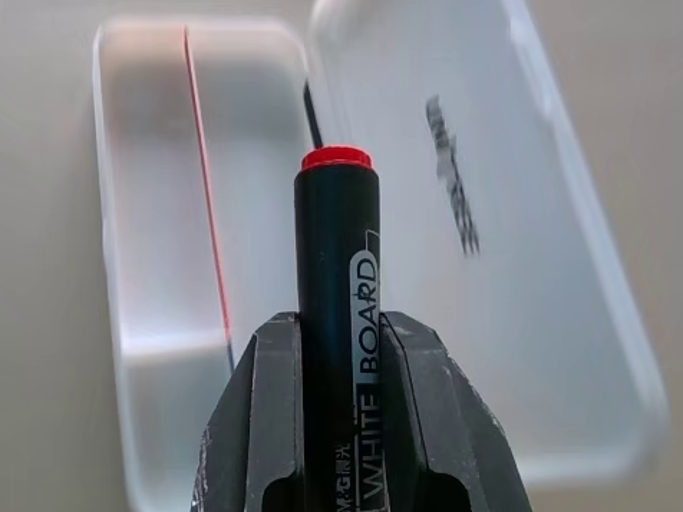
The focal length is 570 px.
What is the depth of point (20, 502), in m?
0.178
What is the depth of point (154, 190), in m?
0.222
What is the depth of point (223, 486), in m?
0.075
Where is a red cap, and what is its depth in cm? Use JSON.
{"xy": [337, 155], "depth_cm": 11.0}
